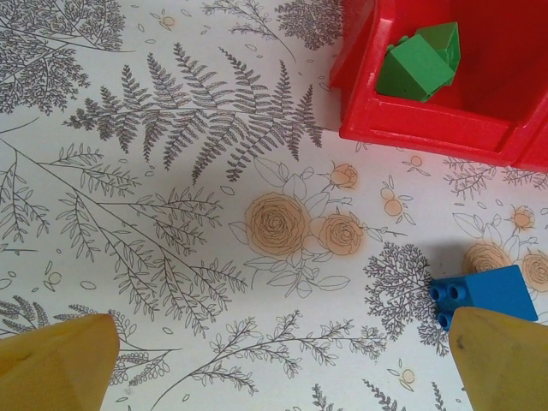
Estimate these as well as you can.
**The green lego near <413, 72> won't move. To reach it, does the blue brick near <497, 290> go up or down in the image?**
up

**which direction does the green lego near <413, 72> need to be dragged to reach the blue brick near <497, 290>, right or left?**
right

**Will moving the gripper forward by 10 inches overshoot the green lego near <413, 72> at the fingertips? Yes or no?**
yes

